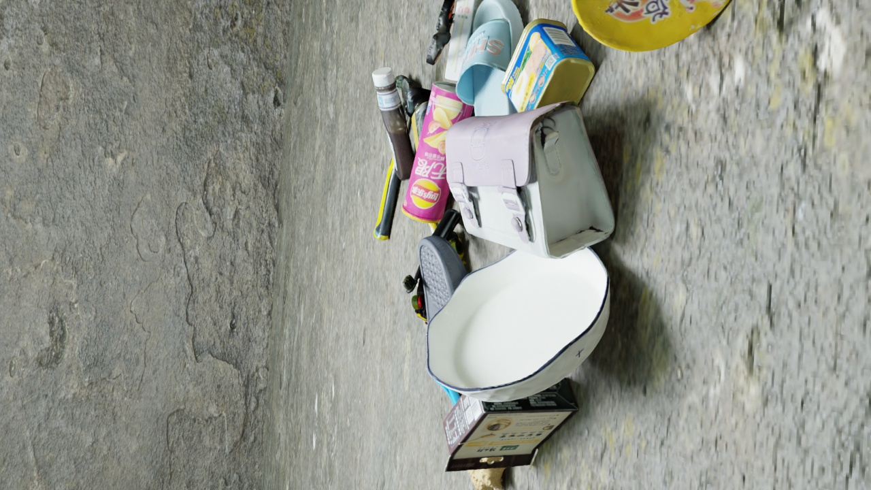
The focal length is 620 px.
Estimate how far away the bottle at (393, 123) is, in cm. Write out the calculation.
Edges: (380, 67), (408, 178)
True span across the view ≈ 20.0 cm
Span in pixels = √((408 - 380)² + (178 - 67)²) = 114 px
Depth = focal length × true span / span in pixels = 620 × 20.0 / 114 = 108.8 cm
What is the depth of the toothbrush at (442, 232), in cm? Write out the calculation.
Edges: (456, 210), (406, 292)
True span across the view ≈ 13.4 cm
Span in pixels = √((456 - 406)² + (292 - 210)²) = 96 px
Depth = focal length × true span / span in pixels = 620 × 13.4 / 96 = 86.5 cm
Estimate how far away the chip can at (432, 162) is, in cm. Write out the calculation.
Edges: (454, 84), (417, 221)
True span across the view ≈ 22.0 cm
Span in pixels = √((454 - 417)² + (221 - 84)²) = 142 px
Depth = focal length × true span / span in pixels = 620 × 22.0 / 142 = 96.1 cm
